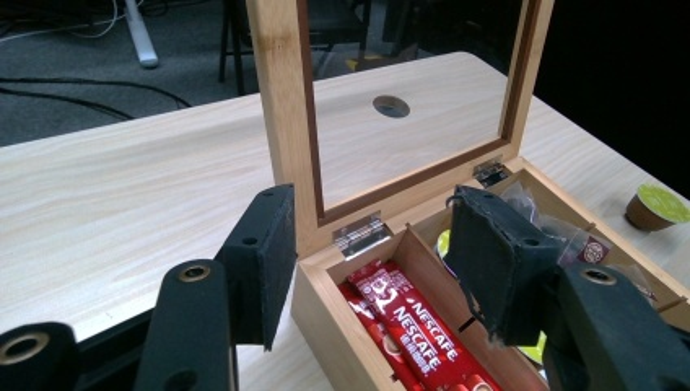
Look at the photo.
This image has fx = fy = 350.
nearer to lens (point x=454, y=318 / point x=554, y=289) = point x=554, y=289
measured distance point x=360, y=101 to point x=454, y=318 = 14.9 cm
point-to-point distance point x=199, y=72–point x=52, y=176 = 136.2 cm
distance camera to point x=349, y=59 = 18.4 cm
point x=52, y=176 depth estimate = 30.4 cm
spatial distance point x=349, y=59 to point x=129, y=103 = 140.9 cm
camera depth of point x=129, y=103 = 130.8 cm
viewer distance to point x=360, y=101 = 20.1 cm
